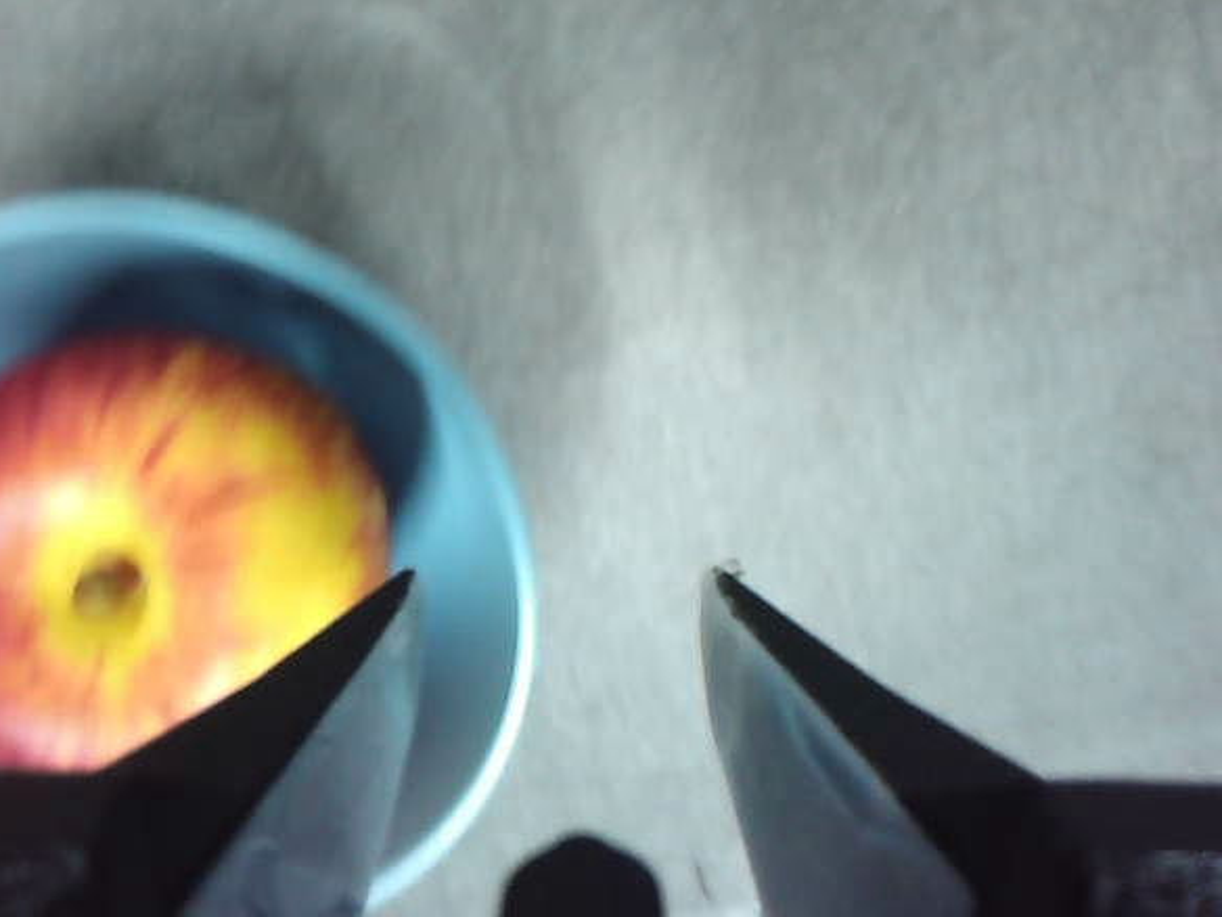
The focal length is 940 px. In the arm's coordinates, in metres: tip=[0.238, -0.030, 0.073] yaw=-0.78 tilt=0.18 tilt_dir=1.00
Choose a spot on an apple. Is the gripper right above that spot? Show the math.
Apple: pixel (124, 541)
Going straight down, the gripper lands at: (579, 470)
Error right in the image ≈ -0.065 m
Error up in the image ≈ 0.005 m (as if seen from straight overhead; perspective puts the point's pixel below the landing spot)
Image right, in the arm's axes = (cos(yaw), sin(yaw)) = (cos(-0.78), sin(-0.78)) = (0.711, -0.703)
Image up, in the arm's axes = (-sin(yaw), cos(yaw)) = (0.703, 0.711)
Move = error right × image right + error up × image up = -0.065 × (0.711, -0.703) + 0.005 × (0.703, 0.711) = (-0.043, 0.049) m
Goal = tip + move = (0.238, -0.030) + (-0.043, 0.049) = (0.195, 0.019) m
Length of the move = √((-0.043)² + 0.049²) = 0.065 m
Lined up (within 0.02 m)? 0.065 ≥ 0.02, so no
